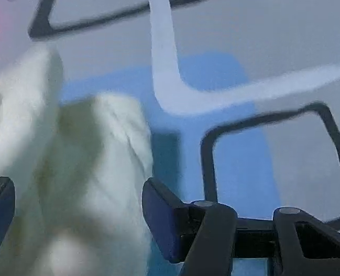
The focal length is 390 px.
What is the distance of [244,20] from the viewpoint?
1.227 feet

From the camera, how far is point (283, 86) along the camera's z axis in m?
0.308

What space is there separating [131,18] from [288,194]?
270mm

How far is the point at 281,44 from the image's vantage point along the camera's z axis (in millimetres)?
341

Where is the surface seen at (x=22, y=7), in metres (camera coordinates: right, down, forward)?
(-0.208, -0.188, 0.509)

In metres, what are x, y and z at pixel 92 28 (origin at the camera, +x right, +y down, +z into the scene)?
(-0.085, -0.123, 0.423)

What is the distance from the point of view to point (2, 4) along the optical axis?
53.5 centimetres

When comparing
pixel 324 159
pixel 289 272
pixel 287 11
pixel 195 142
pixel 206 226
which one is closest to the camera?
pixel 289 272

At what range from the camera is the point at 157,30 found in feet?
1.296

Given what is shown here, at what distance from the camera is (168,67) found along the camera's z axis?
1.154ft

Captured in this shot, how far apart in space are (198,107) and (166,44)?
0.094 metres

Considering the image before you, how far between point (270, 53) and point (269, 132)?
0.294ft

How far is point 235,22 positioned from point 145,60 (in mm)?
99

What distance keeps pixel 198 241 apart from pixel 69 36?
0.384 m

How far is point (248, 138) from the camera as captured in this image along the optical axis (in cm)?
28.2

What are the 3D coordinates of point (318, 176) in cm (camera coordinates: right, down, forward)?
(10.1, 2.7, 24.9)

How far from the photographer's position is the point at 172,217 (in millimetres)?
105

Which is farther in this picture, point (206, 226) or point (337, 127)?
point (337, 127)

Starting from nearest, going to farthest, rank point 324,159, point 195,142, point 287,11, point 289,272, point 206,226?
point 289,272 < point 206,226 < point 324,159 < point 195,142 < point 287,11

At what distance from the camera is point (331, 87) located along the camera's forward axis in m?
0.296

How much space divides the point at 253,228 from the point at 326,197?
16.7 centimetres

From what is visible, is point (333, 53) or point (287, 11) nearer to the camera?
point (333, 53)
